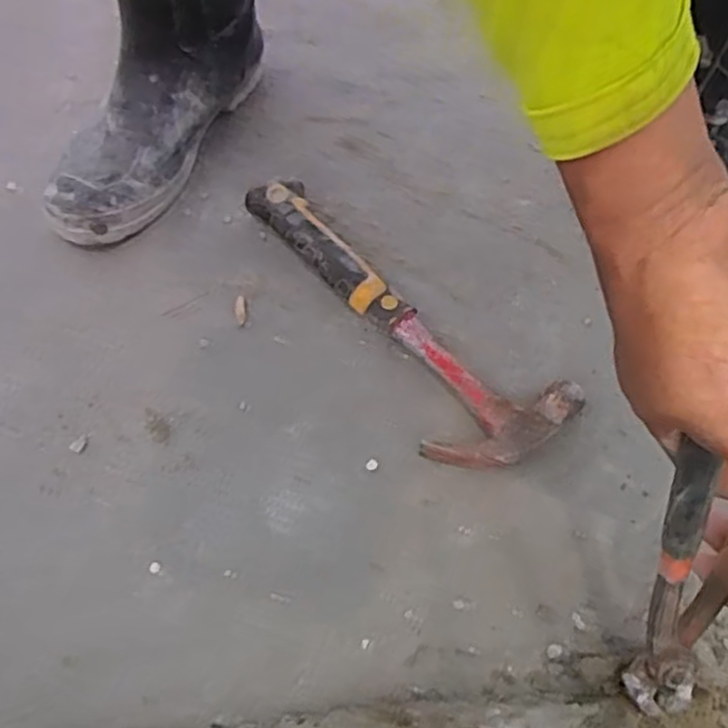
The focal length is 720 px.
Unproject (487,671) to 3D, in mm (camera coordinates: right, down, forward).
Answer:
(67, 167, 388)

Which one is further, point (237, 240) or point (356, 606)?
point (237, 240)

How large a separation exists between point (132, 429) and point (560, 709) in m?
0.302

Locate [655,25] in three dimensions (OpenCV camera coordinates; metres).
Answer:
(0.092, -0.107, 0.226)

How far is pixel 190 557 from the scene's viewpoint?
1.402 ft

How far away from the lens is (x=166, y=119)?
528 mm

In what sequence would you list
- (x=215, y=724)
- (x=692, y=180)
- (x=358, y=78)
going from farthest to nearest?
(x=358, y=78)
(x=215, y=724)
(x=692, y=180)

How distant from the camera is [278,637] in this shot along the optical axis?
1.323 ft

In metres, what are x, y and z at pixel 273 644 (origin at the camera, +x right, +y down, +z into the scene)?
(-0.051, 0.157, 0.402)

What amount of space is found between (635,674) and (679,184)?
242mm

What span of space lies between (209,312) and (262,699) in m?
0.258

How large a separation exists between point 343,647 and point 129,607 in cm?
12.7

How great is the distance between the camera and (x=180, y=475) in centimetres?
45.3

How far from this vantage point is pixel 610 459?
0.448 metres

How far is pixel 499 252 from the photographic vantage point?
0.526 m

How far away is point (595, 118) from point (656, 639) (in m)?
0.237

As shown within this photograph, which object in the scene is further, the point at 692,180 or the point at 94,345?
the point at 94,345

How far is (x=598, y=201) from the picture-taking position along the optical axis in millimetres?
253

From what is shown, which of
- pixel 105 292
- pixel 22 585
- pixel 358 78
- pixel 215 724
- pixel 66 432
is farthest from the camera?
pixel 358 78

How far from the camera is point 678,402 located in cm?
24.2

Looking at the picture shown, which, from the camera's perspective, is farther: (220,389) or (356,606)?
(220,389)

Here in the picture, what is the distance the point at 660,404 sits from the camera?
251 mm

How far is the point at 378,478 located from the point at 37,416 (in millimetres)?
232
